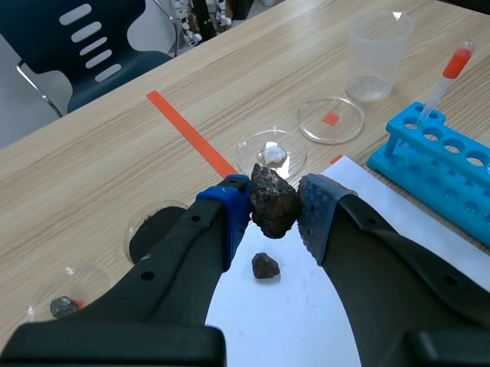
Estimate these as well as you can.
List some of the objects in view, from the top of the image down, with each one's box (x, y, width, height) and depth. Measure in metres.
1. dark blue chair: [0, 0, 172, 112], 1.017 m
2. clear plastic cup: [346, 11, 67, 90], 0.369 m
3. plastic pipette: [399, 40, 77, 120], 0.224 m
4. orange tape strip: [443, 49, 29, 30], 0.225 m
5. orange tape strip: [147, 91, 90, 86], 0.400 m
6. clear petri dish: [297, 97, 68, 47], 0.426 m
7. blue test tube rack: [368, 102, 122, 145], 0.333 m
8. orange tape strip: [322, 112, 18, 13], 0.425 m
9. clear petri dish: [237, 128, 70, 51], 0.410 m
10. white rock: [263, 145, 24, 20], 0.385 m
11. white paper: [207, 157, 283, 210], 0.281 m
12. clear petri dish: [123, 200, 65, 64], 0.362 m
13. black powder: [129, 206, 57, 57], 0.356 m
14. clear petri dish: [27, 265, 85, 57], 0.329 m
15. gray rock: [50, 296, 29, 23], 0.298 m

